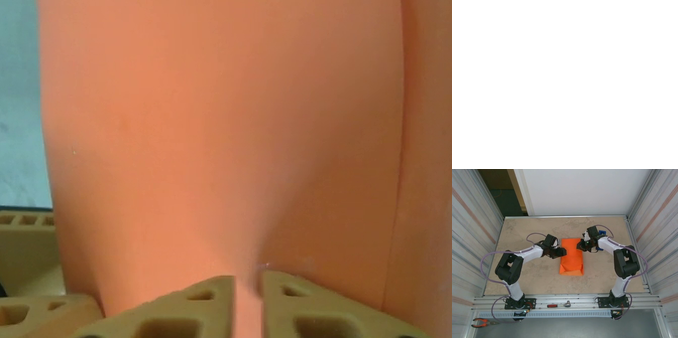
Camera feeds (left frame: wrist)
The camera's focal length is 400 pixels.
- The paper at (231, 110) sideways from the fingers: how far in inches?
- Left: 0.2 inches.
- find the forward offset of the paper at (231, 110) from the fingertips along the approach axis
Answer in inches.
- 1.0 inches.
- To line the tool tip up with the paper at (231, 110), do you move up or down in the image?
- Up.
